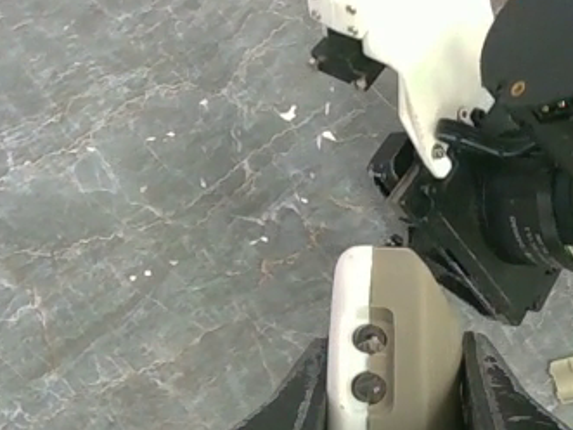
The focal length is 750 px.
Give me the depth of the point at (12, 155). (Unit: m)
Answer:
Around 0.400 metres.
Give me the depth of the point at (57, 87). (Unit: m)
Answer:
Around 0.417 metres.
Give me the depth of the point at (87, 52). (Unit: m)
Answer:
Around 0.426 metres.
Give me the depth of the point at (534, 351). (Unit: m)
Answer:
Around 0.395 metres.
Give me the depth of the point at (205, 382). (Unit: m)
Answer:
Around 0.370 metres.
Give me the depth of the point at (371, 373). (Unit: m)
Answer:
Around 0.111 metres.
